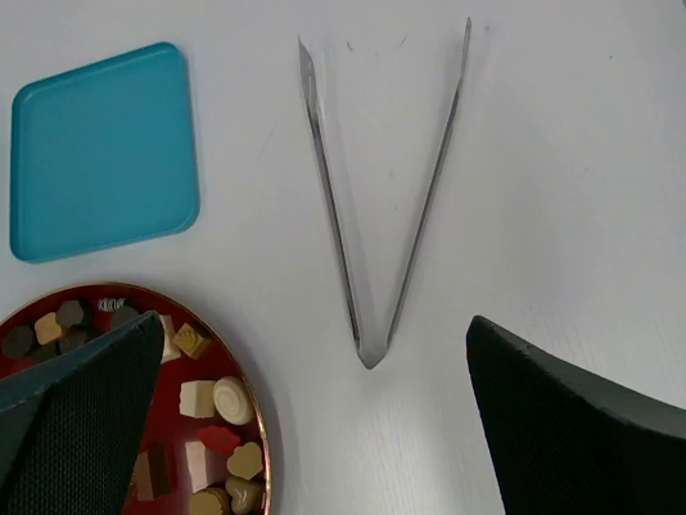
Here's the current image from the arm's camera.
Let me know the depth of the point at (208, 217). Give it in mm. I'd say 428 millimetres.
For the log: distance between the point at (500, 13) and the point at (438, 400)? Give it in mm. roughly 316 millimetres
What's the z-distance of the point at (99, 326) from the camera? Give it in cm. It's roughly 41.7 centimetres from the lens.
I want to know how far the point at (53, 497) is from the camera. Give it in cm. Approximately 8.7 centimetres.
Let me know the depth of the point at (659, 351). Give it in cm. About 34.2 centimetres from the camera.
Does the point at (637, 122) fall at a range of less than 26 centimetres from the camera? No
